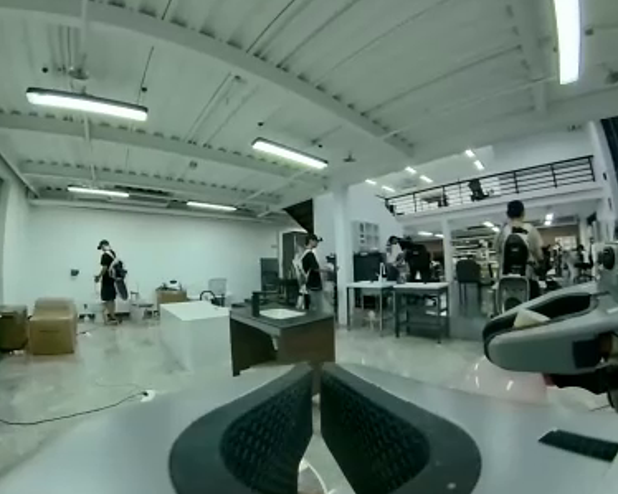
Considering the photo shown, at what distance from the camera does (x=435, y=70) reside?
202.9 centimetres

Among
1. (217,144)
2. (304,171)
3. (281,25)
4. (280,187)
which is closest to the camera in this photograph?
(281,25)

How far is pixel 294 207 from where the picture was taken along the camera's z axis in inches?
236.49

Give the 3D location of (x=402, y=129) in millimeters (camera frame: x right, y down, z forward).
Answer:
(1284, -1609, 3102)

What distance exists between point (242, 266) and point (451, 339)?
198.08 inches

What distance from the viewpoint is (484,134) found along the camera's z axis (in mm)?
3030

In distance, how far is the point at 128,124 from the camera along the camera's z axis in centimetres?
271.5

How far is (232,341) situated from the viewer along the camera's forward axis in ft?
6.951

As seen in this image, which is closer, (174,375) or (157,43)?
(157,43)

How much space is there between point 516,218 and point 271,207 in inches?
195.21

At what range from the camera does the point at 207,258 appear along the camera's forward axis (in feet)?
19.491

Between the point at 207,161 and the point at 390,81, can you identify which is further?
the point at 207,161

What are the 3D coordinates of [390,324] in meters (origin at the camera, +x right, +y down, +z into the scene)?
(1.476, 1.414, 4.293)

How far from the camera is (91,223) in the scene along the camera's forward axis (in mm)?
4567

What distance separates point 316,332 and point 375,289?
2.497 metres

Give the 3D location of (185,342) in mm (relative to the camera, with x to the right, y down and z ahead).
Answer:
(-1417, 1115, 2619)

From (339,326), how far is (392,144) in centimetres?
326.7

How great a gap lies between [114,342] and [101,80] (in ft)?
12.160

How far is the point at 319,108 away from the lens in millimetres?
2457

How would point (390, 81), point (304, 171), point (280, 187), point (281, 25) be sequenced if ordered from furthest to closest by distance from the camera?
point (280, 187)
point (304, 171)
point (390, 81)
point (281, 25)

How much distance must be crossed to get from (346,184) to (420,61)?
3.055m

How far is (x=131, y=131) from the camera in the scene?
2876mm
